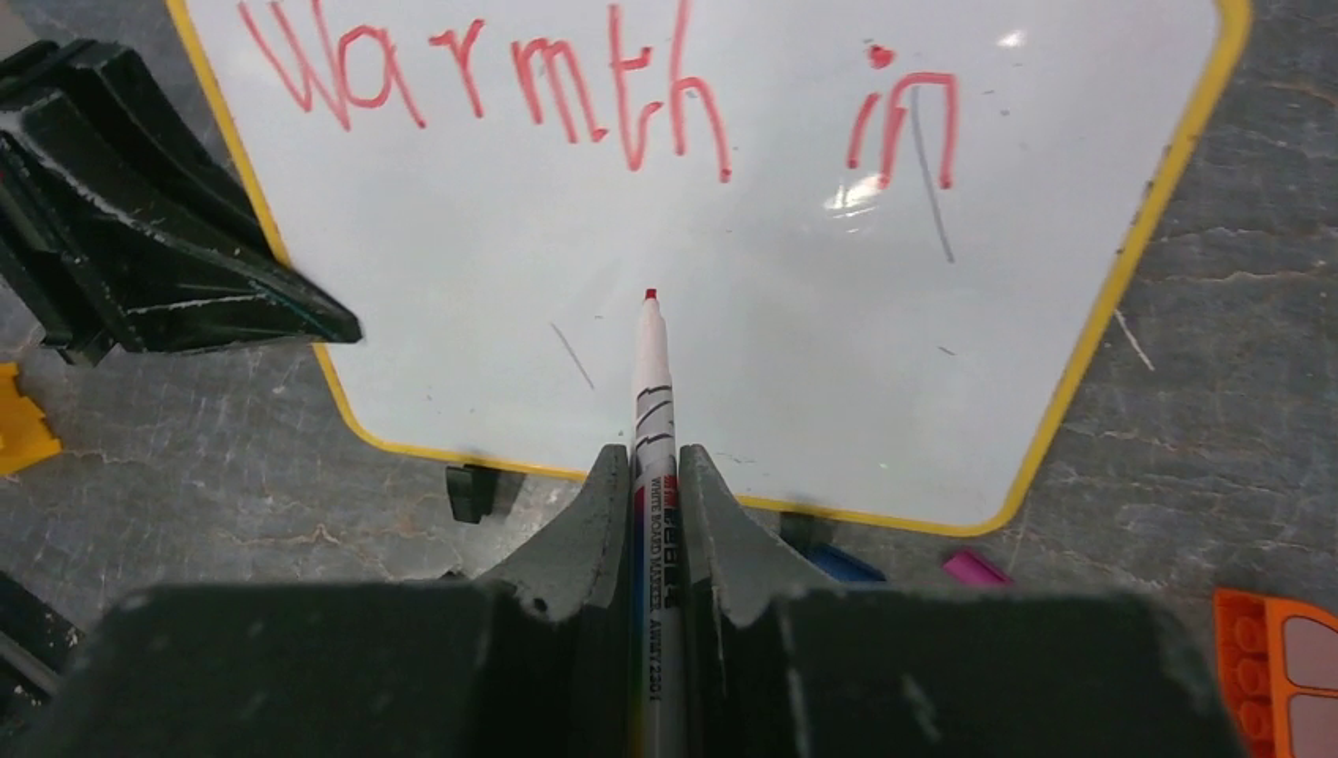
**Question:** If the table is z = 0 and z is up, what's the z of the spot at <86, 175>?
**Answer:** approx. 154mm

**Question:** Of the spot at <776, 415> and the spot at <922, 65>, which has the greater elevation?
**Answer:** the spot at <922, 65>

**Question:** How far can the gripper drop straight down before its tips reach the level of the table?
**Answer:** approx. 179mm

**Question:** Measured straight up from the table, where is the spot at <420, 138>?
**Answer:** approx. 136mm

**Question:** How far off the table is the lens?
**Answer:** approx. 327mm

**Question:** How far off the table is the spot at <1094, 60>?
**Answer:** approx. 160mm

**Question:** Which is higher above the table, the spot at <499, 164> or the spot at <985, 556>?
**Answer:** the spot at <499, 164>

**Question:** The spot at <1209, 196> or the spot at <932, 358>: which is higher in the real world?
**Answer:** the spot at <932, 358>

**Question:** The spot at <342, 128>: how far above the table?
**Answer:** approx. 137mm

